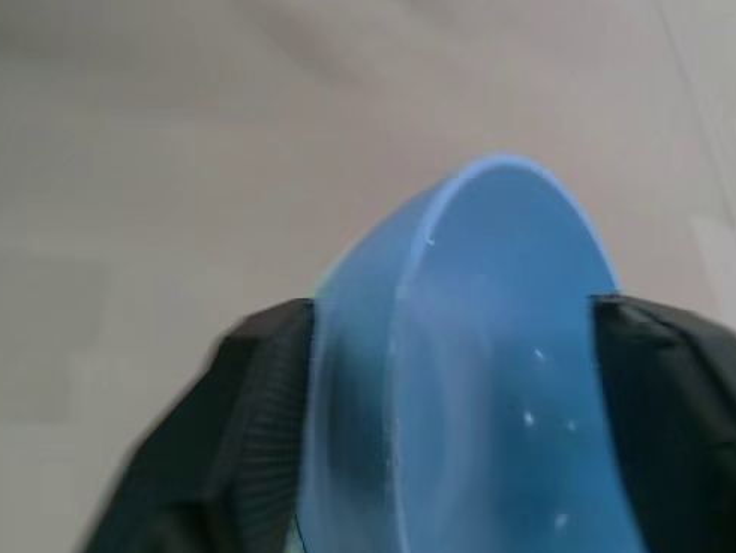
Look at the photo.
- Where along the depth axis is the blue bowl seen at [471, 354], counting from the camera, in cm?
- Estimated at 14.5 centimeters.
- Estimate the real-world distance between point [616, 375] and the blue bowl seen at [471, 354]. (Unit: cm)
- About 5.9 centimeters, straight-line.
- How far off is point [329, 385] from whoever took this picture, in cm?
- Its depth is about 9.3 centimeters.
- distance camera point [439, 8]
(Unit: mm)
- Point [439, 8] sits about 317 millimeters away.
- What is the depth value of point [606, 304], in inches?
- Its depth is about 3.7 inches.
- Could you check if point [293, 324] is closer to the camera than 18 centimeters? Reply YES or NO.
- YES
